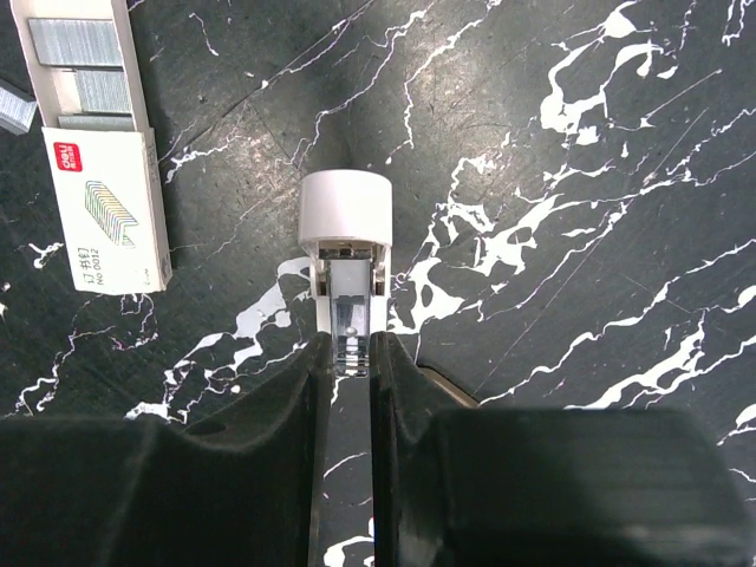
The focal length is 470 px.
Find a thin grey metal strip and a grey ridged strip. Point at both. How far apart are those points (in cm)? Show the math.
Thin grey metal strip: at (103, 93), depth: about 14.3 cm
Grey ridged strip: at (64, 41), depth: about 13.6 cm
Gap in the image plane: about 1.5 cm
Depth gap = 14.3 - 13.6 = 0.7 cm
Straight-line distance = sqrt(gap in the image plane^2 + depth gap^2) = sqrt(1.5^2 + 0.7^2) = 1.7 cm
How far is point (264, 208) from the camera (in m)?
0.169
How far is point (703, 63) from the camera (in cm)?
15.2
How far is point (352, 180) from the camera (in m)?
0.099
